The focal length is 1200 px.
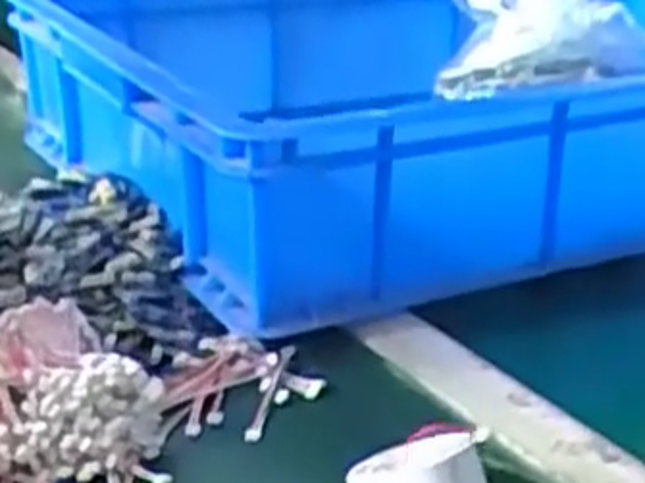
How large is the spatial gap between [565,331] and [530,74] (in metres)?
0.26

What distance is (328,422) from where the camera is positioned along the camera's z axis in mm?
602

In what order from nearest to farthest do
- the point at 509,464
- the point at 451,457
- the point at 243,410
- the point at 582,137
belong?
the point at 451,457 < the point at 509,464 < the point at 243,410 < the point at 582,137

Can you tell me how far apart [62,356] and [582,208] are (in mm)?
316

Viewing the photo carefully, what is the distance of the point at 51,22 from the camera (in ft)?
2.70

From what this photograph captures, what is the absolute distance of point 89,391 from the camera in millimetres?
551

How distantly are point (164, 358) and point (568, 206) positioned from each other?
25.3 cm

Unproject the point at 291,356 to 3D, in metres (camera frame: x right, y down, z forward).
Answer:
(-0.016, 0.060, 0.631)

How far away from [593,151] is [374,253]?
0.15 meters

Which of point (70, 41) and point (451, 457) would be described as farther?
point (70, 41)

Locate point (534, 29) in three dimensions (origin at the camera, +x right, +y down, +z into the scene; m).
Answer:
(0.162, -0.162, 0.912)

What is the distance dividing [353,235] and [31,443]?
0.24 m

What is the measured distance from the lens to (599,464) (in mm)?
538

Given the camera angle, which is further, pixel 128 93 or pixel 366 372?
pixel 128 93

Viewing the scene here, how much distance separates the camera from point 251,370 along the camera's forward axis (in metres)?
0.63

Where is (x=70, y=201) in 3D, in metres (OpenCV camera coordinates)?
(-0.154, -0.024, 0.771)

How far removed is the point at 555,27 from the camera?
2.955 feet

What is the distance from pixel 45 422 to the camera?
548 mm

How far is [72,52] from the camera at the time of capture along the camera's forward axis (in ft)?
2.51

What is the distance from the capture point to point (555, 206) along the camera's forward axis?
0.70 meters

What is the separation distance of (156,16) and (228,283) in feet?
1.24

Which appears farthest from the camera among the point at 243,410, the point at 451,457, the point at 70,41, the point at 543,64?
the point at 543,64
